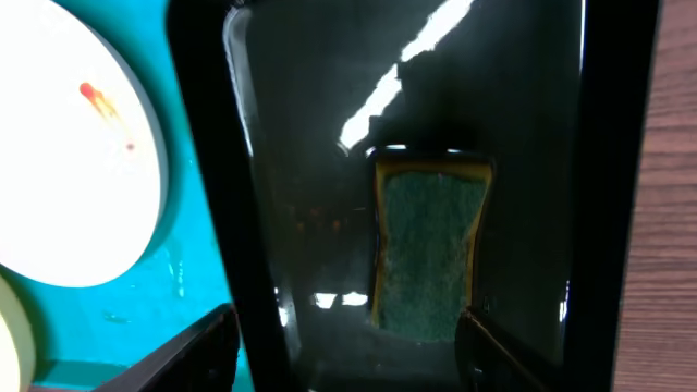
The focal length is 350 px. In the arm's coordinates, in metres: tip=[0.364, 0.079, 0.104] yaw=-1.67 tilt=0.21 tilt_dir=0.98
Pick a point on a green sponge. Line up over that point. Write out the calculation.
Green sponge: pixel (428, 256)
Spot straight below the gripper: (378, 210)
Gap right in the picture: about 0.026 m
Gap up in the picture: about -0.022 m
Picture right, in the arm's axes = (cos(yaw), sin(yaw)) = (cos(-1.67), sin(-1.67)) = (-0.099, -0.995)
Picture up, in the arm's axes = (-sin(yaw), cos(yaw)) = (0.995, -0.099)
Move = gap right * picture right + gap up * picture up = 0.026 * (-0.099, -0.995) + (-0.022) * (0.995, -0.099) = (-0.024, -0.024) m
Target = tip + move = (0.364, 0.079) + (-0.024, -0.024) = (0.340, 0.055) m
Distance to move = sqrt((-0.024)^2 + (-0.024)^2) = 0.034 m
Lined up before moving (within 0.02 m)? 0.034 >= 0.02, so no
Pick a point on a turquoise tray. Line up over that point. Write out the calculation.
Turquoise tray: pixel (130, 294)
Spot straight below the gripper: (378, 210)
Gap right in the picture: about -0.184 m
Gap up in the picture: about -0.091 m
Picture right, in the arm's axes = (cos(yaw), sin(yaw)) = (cos(-1.67), sin(-1.67)) = (-0.099, -0.995)
Picture up, in the arm's axes = (-sin(yaw), cos(yaw)) = (0.995, -0.099)
Move = gap right * picture right + gap up * picture up = -0.184 * (-0.099, -0.995) + (-0.091) * (0.995, -0.099) = (-0.072, 0.192) m
Target = tip + move = (0.364, 0.079) + (-0.072, 0.192) = (0.292, 0.271) m
Distance to move = sqrt((-0.072)^2 + 0.192^2) = 0.205 m
Lined up before moving (within 0.02 m)? 0.205 >= 0.02, so no
